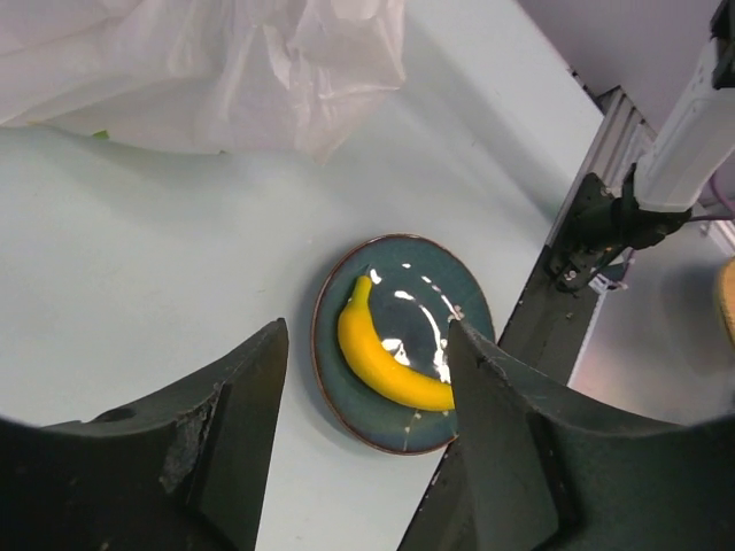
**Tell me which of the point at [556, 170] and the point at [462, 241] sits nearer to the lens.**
the point at [462, 241]

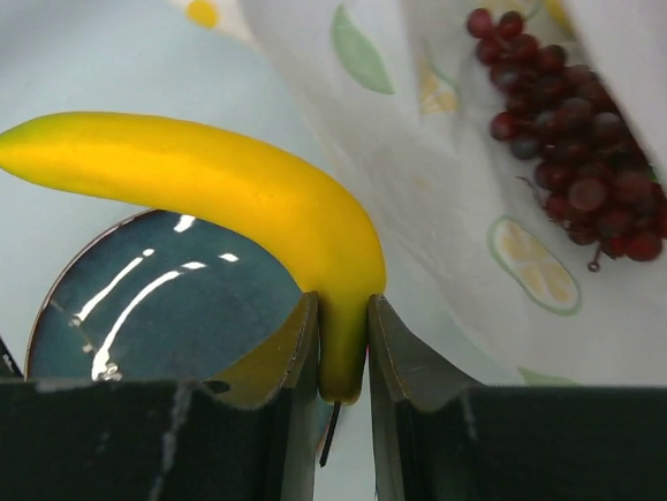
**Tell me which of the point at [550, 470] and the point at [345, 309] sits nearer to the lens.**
the point at [550, 470]

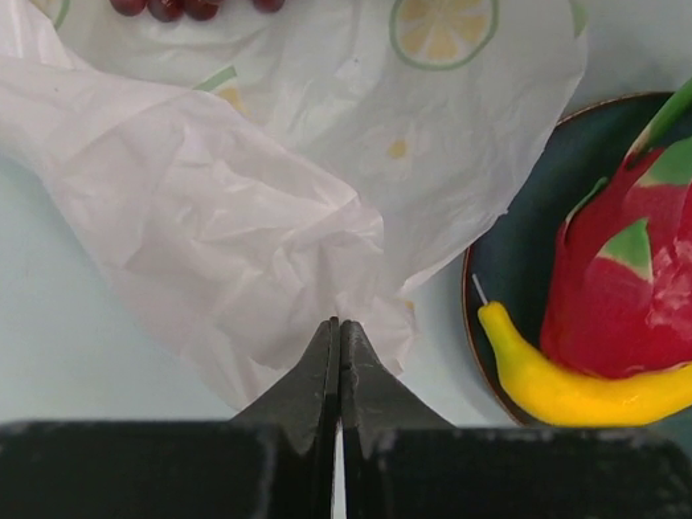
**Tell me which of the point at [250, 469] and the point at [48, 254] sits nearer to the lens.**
the point at [250, 469]

